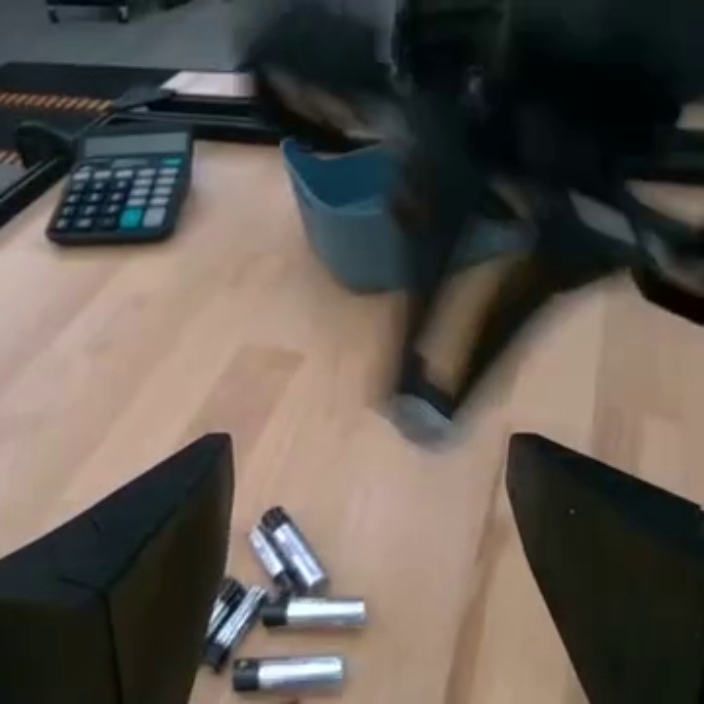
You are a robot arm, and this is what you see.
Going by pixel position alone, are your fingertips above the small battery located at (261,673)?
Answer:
Yes.
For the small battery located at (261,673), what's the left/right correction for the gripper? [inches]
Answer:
Looks like 1.4 inches left.
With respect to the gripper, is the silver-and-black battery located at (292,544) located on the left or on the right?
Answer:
The silver-and-black battery located at (292,544)? left.
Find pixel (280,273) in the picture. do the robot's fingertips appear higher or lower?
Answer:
The robot's fingertips are lower in the picture.
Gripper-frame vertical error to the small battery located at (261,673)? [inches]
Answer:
Shift 6.8 inches down.
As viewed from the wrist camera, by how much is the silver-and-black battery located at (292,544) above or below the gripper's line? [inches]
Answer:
5.7 inches down relative to the gripper axis.
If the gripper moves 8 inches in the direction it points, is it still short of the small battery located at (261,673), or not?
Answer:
no
